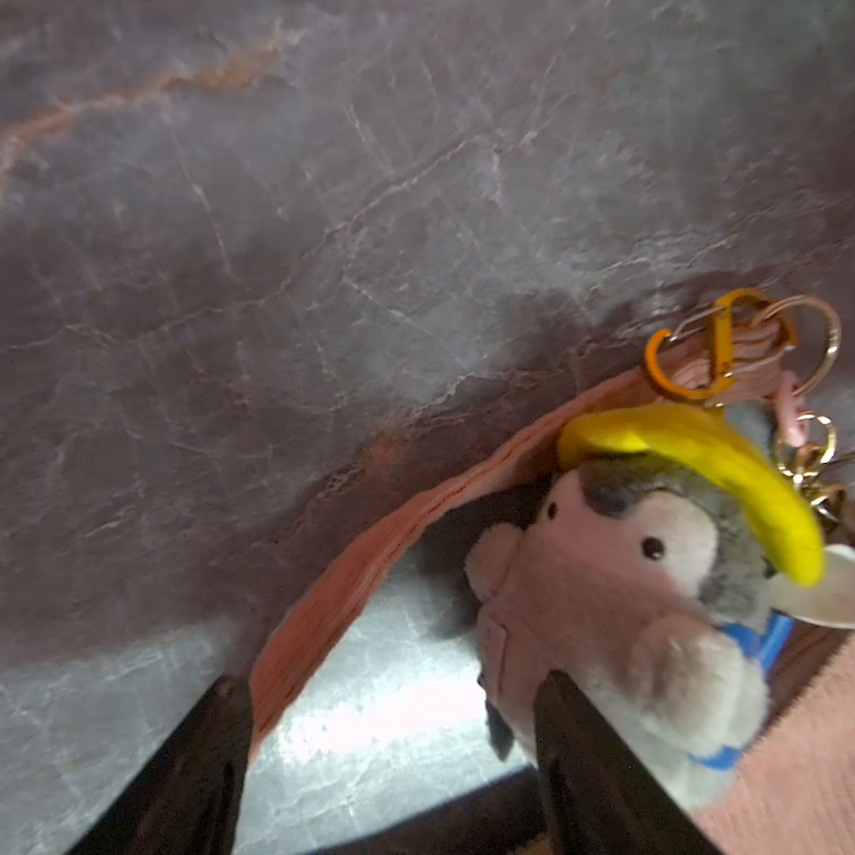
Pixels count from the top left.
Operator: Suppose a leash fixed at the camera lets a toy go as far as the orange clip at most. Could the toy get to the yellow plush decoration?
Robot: Yes
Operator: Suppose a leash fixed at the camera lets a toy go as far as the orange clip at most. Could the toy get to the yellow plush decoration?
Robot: Yes
